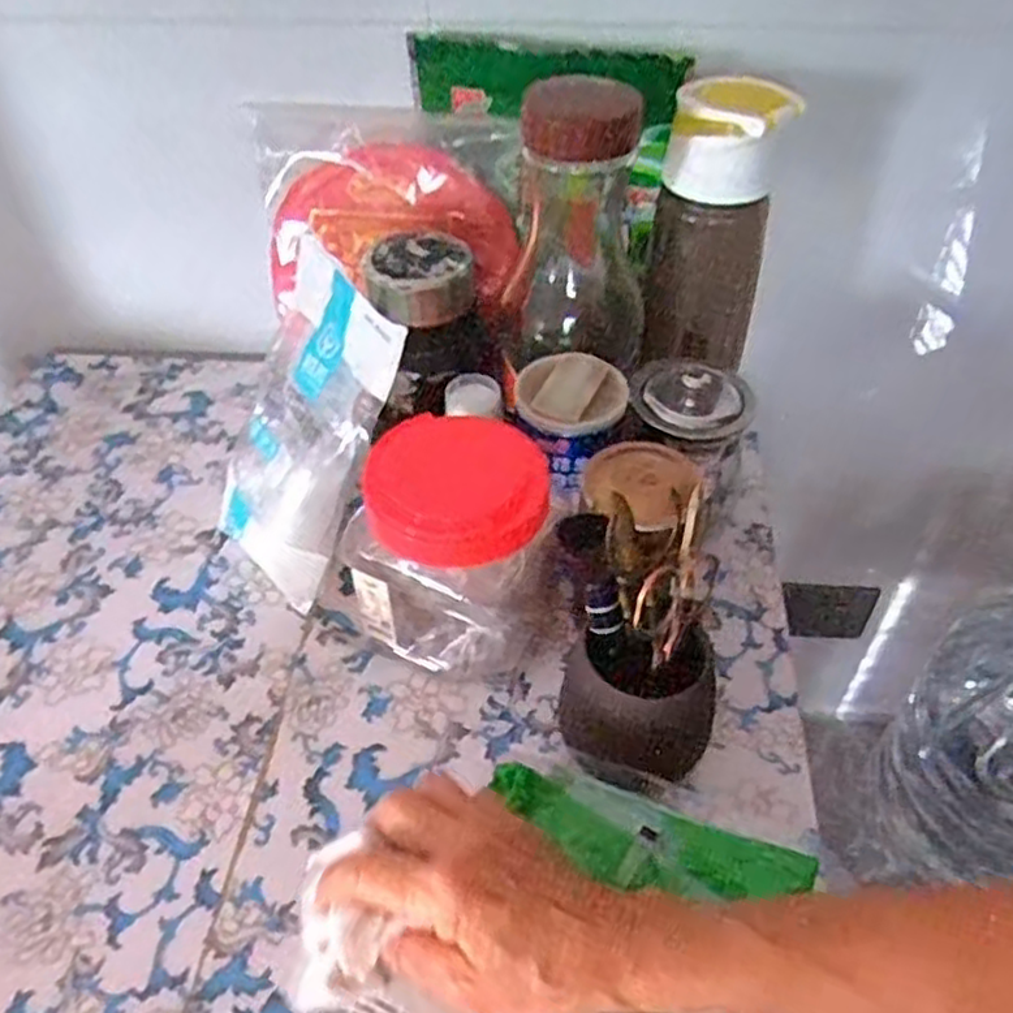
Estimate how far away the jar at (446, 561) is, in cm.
49.7
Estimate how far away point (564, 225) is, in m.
0.487
